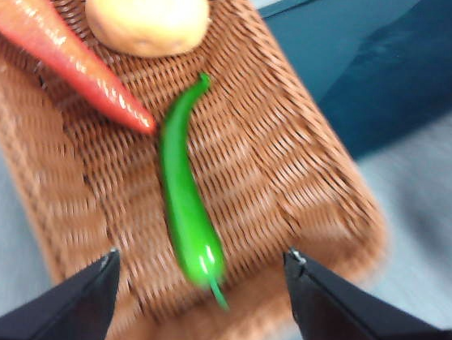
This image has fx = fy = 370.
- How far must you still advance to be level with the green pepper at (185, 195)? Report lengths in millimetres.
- 113mm.
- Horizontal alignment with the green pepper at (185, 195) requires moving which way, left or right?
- Left.
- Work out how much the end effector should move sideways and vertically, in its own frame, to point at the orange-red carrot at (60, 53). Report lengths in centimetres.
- 9.7cm left / 6.9cm up.
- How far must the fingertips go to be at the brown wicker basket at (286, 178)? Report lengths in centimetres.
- 15.8cm.
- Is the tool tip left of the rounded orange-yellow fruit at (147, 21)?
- No.
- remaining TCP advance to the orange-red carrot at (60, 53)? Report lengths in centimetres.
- 15.2cm.
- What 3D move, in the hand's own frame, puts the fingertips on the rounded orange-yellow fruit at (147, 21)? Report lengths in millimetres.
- 40mm left / 90mm up / 169mm forward.
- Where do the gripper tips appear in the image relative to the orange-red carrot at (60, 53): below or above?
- Below.
